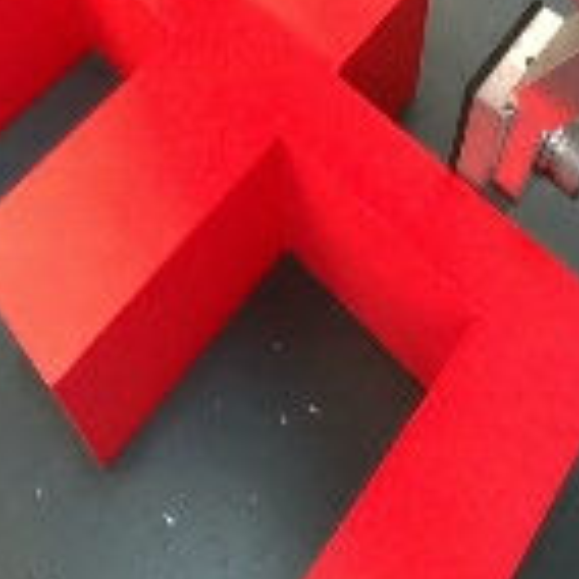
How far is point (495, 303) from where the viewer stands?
11.1 centimetres

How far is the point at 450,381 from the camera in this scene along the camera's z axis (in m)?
0.106

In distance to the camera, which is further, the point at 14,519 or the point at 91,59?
the point at 91,59

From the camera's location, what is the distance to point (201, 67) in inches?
5.26

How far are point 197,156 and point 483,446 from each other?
6.6 cm

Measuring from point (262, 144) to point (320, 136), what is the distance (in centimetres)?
1.1

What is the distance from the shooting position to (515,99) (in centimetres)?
10.6

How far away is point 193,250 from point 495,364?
5.7 centimetres

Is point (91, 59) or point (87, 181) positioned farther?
point (91, 59)

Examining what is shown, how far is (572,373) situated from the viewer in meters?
0.106

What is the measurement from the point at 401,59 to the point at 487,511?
8.0 centimetres

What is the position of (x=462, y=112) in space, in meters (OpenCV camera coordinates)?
(0.032, -0.024, 0.115)

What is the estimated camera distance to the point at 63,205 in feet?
0.396

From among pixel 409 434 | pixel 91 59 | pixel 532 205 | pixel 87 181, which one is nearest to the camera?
pixel 409 434

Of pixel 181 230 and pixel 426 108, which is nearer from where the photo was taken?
pixel 181 230

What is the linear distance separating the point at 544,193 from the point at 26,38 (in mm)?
134

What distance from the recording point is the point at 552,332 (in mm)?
108

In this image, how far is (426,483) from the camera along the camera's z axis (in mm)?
100

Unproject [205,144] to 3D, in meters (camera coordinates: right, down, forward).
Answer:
(-0.017, -0.022, 0.126)

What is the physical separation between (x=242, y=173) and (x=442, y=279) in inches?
1.60

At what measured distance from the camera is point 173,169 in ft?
0.406

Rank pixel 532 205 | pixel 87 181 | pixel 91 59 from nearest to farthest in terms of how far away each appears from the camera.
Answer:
1. pixel 87 181
2. pixel 532 205
3. pixel 91 59

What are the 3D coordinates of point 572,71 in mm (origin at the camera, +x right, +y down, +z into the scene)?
(44, -25, 97)
